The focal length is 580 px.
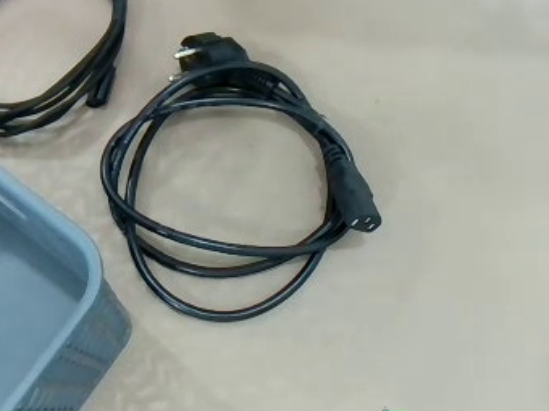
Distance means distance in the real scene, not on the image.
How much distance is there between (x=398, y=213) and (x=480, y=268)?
0.215ft

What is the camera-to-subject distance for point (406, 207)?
0.377 metres

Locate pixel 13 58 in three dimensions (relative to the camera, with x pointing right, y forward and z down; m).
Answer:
(-0.194, 0.404, -0.116)

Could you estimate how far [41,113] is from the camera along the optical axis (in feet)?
1.258

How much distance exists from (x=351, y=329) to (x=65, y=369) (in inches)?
6.95

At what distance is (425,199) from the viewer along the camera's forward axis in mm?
380

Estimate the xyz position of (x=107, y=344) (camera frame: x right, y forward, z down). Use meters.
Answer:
(-0.087, 0.288, 0.072)

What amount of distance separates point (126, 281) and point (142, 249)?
0.023m

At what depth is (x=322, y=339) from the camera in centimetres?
34.4

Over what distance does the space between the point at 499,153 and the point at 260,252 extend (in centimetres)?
18.9

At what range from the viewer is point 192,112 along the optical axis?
1.287 feet

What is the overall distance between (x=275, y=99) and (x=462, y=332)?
197 millimetres

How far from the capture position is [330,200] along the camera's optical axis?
36.7cm

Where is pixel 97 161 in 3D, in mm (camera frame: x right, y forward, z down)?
(-117, 377, -31)

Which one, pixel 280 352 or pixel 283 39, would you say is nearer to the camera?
pixel 280 352

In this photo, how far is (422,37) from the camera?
0.427 m

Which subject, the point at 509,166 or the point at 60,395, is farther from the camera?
the point at 509,166

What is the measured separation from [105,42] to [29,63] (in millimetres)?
65

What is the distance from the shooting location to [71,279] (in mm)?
344

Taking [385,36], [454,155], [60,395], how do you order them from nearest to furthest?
[60,395]
[454,155]
[385,36]

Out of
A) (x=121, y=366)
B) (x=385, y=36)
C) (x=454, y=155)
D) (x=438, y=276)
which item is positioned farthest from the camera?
(x=385, y=36)

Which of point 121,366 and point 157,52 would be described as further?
point 157,52

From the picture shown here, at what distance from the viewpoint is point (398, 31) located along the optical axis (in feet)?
1.402
